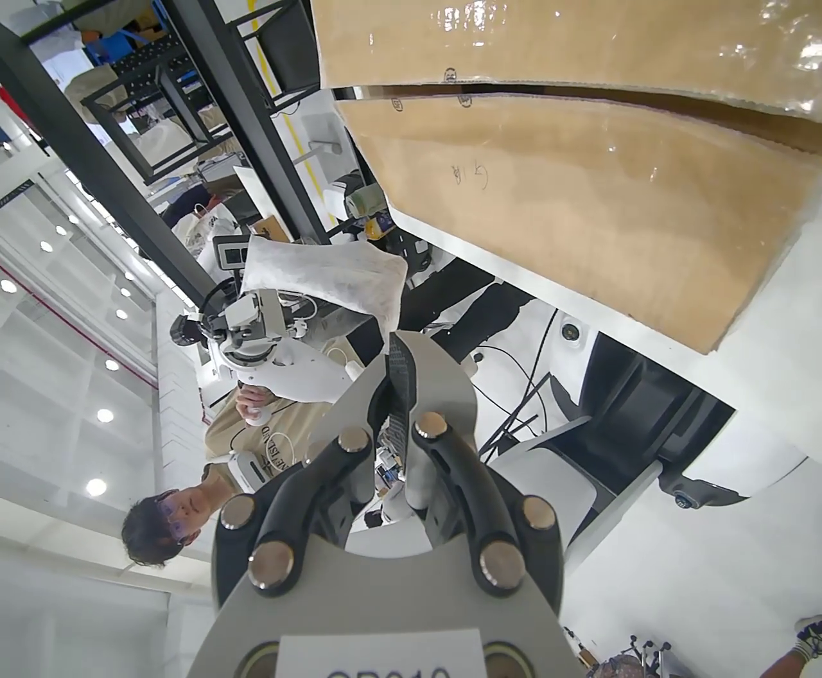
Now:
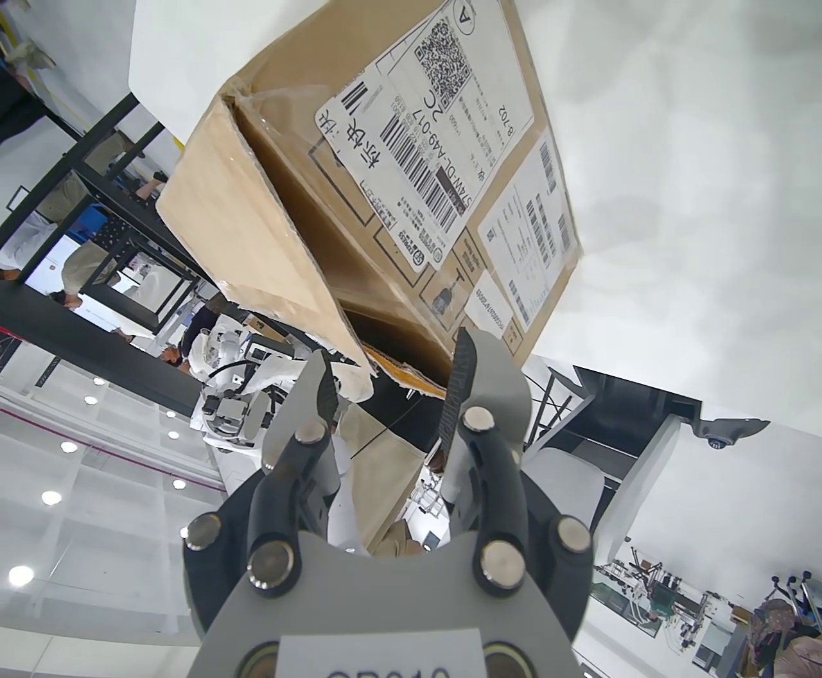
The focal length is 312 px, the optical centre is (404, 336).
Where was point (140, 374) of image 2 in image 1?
[124, 208]
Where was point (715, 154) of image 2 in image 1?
out of view
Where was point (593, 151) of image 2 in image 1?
out of view
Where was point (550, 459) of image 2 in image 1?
[547, 459]
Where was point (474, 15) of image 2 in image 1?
out of view
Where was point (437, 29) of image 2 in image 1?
out of view
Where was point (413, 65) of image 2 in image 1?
out of view
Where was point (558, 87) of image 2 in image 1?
out of view
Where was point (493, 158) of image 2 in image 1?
out of view
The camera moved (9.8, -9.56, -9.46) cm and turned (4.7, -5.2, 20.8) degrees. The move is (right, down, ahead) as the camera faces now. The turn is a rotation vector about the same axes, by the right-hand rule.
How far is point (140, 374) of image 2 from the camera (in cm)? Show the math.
Match in image 1: (124, 208)
Lens distortion: too large to triangulate
Depth ≈ 74.2 cm
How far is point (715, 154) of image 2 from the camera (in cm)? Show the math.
Match in image 1: out of view, so can't triangulate
Depth ≈ 15.3 cm
